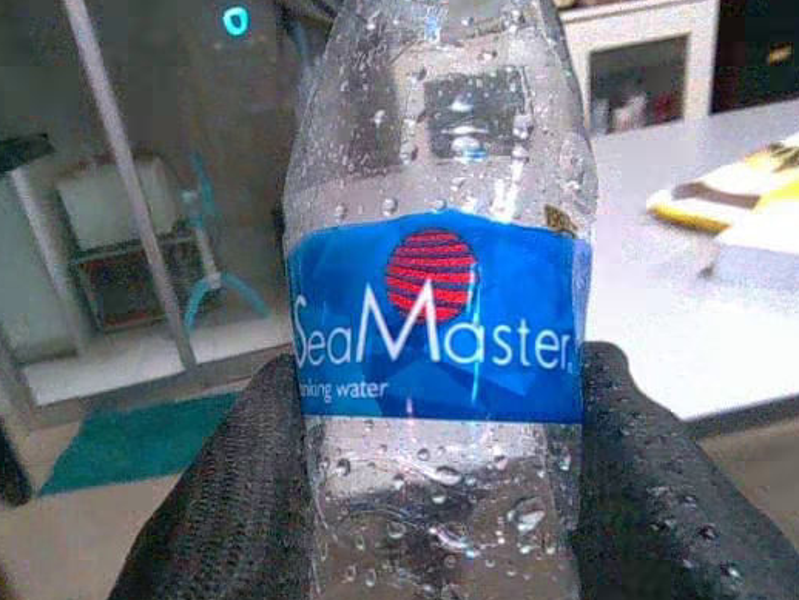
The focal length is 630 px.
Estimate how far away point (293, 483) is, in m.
0.074
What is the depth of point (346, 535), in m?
0.083
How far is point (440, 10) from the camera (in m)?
0.088
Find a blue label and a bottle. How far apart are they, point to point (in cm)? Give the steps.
Blue label: at (445, 315), depth ≈ 7.6 cm
Bottle: at (441, 187), depth ≈ 7.9 cm
Offset across the image ≈ 1.6 cm
Depth offset = 7.9 - 7.6 = 0.3 cm
Straight-line distance = √(offset across the image² + depth offset²) = √(1.6² + 0.3²) = 1.6 cm
